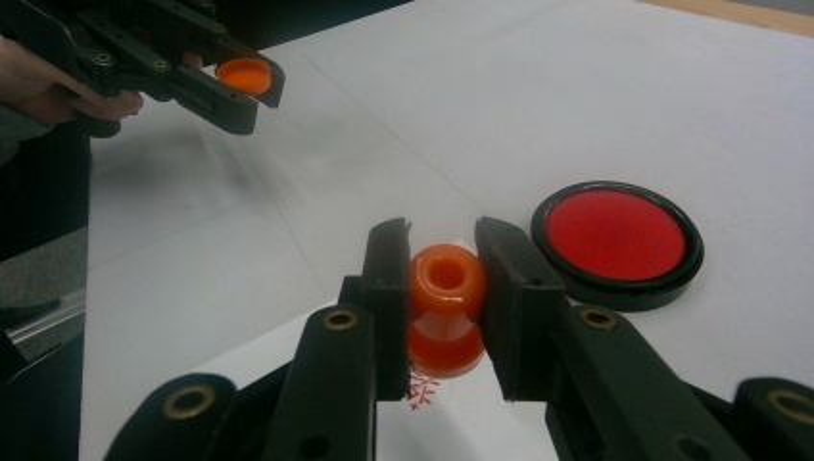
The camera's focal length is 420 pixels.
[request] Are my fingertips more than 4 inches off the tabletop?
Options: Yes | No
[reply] No
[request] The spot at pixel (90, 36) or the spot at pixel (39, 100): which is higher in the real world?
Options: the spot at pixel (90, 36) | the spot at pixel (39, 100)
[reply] the spot at pixel (90, 36)
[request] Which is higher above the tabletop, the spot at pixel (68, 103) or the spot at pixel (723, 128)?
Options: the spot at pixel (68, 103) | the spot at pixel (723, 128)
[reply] the spot at pixel (68, 103)
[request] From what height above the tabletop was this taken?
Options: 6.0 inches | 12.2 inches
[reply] 6.0 inches
